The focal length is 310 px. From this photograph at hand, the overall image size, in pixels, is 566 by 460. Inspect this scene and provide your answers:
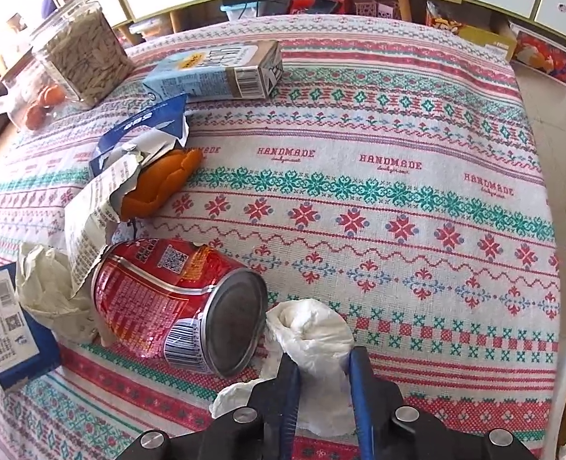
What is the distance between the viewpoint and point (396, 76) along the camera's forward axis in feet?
0.771

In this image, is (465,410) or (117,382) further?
(117,382)

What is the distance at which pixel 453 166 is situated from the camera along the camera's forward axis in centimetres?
18.2

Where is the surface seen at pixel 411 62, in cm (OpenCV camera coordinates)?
(11.2, -16.3, 24.2)

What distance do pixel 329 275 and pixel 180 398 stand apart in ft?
0.352

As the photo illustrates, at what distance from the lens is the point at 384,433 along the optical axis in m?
0.064

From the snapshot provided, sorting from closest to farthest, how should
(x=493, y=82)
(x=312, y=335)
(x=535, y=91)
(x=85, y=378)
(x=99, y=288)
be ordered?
(x=312, y=335)
(x=99, y=288)
(x=85, y=378)
(x=493, y=82)
(x=535, y=91)

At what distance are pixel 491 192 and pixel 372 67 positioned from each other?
0.156 m

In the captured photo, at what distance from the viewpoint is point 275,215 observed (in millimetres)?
185

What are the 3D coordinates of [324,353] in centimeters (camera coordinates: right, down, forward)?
(1.5, 4.6, 10.8)

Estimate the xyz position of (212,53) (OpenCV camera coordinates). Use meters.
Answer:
(-0.067, -0.160, 0.240)

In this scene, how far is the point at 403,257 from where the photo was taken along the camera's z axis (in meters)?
0.158

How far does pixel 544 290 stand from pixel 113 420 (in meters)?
0.280

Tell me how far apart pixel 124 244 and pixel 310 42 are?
267 millimetres

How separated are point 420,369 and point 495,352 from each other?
0.047 meters

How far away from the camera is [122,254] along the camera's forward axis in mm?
145

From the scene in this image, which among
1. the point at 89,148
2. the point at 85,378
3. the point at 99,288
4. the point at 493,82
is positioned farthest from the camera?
the point at 89,148

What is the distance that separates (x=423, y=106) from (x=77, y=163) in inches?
12.67

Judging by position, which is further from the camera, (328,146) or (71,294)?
(328,146)

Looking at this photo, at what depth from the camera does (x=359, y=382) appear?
0.290 ft

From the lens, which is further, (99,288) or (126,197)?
(126,197)

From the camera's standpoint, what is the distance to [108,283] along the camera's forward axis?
0.136 meters

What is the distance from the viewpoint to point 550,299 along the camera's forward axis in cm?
13.2
